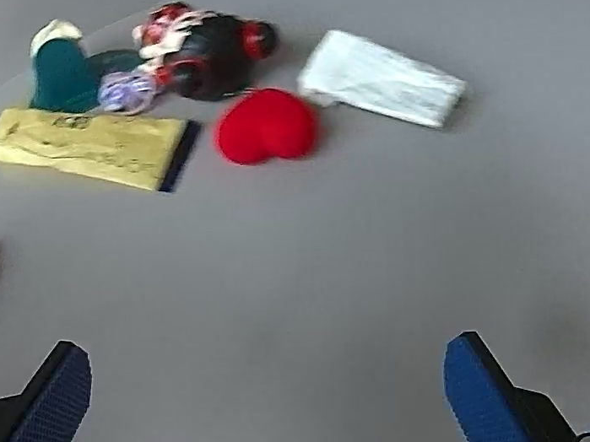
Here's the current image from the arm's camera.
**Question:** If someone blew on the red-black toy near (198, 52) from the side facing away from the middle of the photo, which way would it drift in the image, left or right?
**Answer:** right

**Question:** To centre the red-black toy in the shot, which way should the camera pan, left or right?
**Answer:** left

